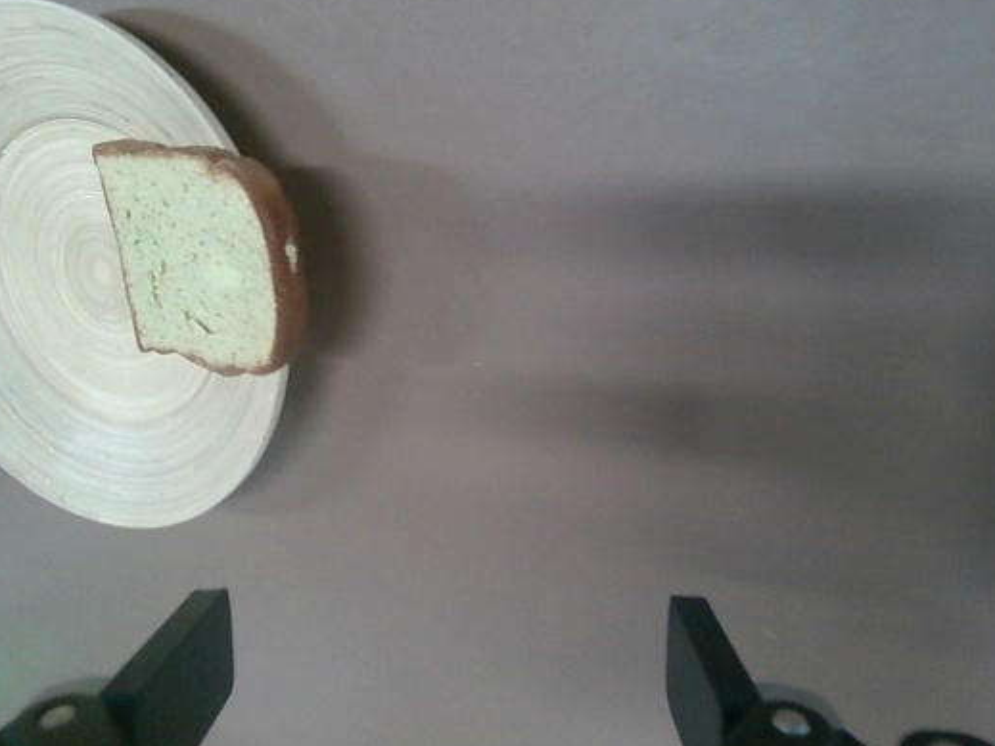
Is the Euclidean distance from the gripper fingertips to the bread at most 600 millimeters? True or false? true
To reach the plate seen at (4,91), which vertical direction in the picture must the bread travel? up
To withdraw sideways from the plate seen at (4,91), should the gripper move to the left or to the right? right
